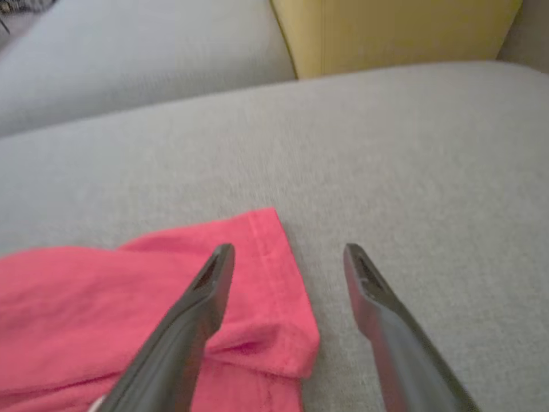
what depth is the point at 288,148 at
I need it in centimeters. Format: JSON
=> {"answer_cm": 23.5}
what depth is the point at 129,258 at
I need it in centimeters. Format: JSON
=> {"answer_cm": 16.0}
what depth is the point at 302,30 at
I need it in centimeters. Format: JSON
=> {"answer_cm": 42.5}
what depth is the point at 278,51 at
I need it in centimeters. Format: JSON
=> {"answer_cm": 48.5}
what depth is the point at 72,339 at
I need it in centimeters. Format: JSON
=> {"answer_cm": 13.9}
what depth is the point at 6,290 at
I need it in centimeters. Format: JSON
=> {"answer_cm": 15.2}
